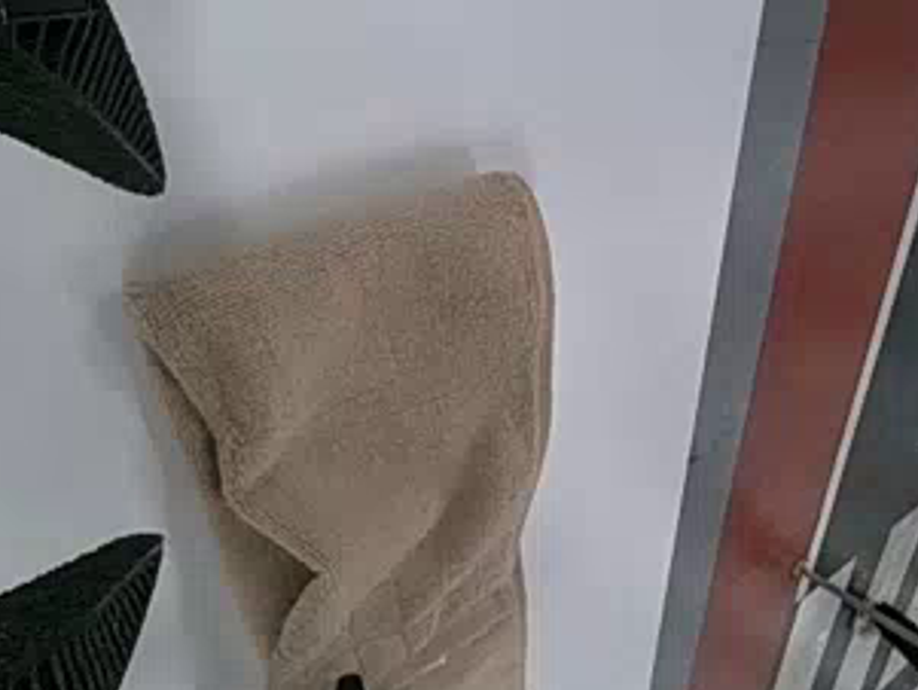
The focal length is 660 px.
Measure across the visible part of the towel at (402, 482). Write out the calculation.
True size ≈ 17.3 cm
Edges: (216, 539), (546, 439)
Size in the image = √((546 - 216)² + (539 - 439)²) = 345 px
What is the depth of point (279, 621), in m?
0.320
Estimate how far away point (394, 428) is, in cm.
31.3
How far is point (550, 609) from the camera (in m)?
0.485
